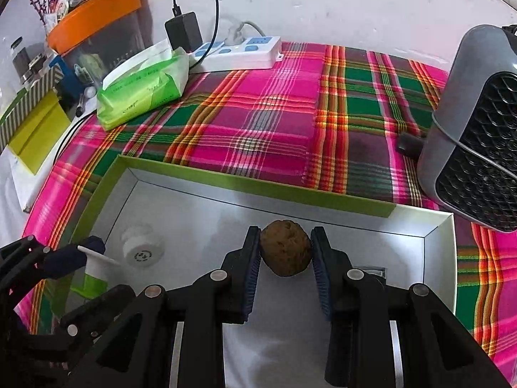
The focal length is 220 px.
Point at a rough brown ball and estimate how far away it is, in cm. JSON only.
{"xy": [285, 252], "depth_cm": 10.3}
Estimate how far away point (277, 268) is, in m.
0.107
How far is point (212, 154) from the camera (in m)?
0.177
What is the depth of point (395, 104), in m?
0.213
